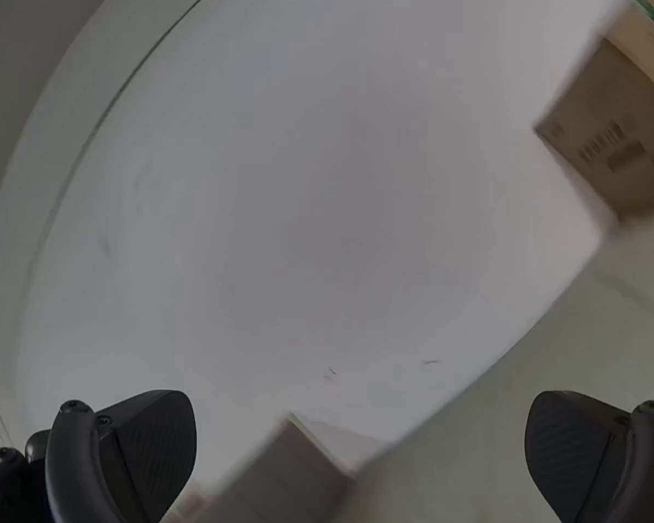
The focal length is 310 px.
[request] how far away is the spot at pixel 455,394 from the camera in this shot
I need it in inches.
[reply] 40.4 inches, roughly.
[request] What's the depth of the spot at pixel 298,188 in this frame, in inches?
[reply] It's 48.2 inches away.
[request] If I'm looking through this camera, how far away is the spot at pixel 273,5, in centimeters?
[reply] I'd estimate 131.8 centimeters.
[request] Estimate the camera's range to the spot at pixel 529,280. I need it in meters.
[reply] 0.960 meters from the camera.
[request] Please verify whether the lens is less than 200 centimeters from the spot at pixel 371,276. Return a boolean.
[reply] true
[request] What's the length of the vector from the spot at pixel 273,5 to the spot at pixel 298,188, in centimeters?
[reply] roughly 113.5 centimeters
